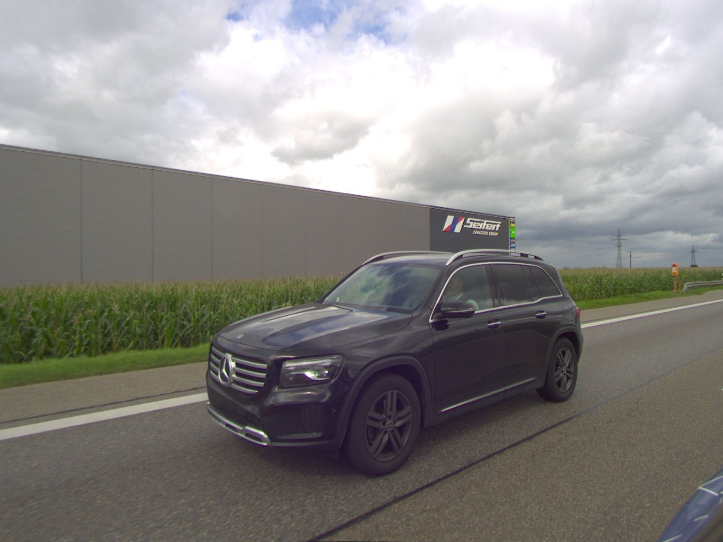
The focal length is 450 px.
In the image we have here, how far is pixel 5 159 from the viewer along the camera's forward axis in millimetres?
43683

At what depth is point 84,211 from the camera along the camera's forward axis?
4830cm

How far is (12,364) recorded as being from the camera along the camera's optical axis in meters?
10.1

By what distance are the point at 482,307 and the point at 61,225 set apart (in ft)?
178

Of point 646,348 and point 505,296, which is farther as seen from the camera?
point 646,348

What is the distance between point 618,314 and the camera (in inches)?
580

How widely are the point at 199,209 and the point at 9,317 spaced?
161ft

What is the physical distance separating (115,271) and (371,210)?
134 ft

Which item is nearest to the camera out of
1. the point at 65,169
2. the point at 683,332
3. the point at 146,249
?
the point at 683,332

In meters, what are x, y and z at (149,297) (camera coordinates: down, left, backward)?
(0.70, 5.91, -12.38)

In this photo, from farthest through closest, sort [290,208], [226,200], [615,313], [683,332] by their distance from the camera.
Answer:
[290,208]
[226,200]
[615,313]
[683,332]

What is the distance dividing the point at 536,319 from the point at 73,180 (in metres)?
54.9

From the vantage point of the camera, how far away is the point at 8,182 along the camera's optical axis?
144 ft

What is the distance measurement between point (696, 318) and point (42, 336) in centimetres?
1745

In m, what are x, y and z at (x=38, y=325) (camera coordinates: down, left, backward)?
(1.23, 7.49, -10.26)

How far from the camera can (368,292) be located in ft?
17.4

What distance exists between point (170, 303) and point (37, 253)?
42948mm

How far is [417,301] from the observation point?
571 cm

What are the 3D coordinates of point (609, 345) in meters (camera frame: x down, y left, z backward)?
(1.37, -4.72, -8.66)

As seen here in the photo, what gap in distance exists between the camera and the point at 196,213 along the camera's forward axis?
2226 inches

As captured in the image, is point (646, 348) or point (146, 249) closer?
point (646, 348)

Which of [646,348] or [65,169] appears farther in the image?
[65,169]

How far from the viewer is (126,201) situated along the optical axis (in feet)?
168
